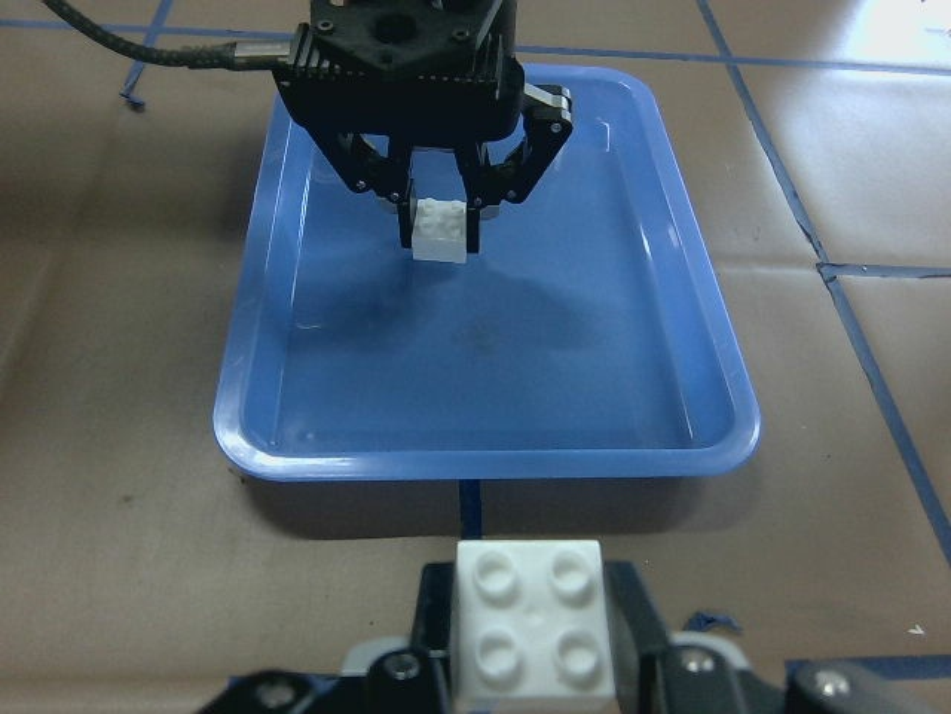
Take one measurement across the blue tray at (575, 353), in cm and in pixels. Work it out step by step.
Real span ≈ 26.1 cm
Opposite edges: (242, 275), (710, 270)
Span in pixels = sqrt((710 - 242)^2 + (275 - 270)^2) = 468 px
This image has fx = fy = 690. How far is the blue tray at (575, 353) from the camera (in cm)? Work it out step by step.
Depth = focal length * real span / span in pixels = 690 * 26.1 / 468 = 38.5 cm
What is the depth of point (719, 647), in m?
0.11
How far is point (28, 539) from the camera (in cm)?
30.9
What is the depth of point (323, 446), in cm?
34.6
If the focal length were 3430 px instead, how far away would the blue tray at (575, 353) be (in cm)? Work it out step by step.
Depth = focal length * real span / span in pixels = 3430 * 26.1 / 468 = 191.3 cm
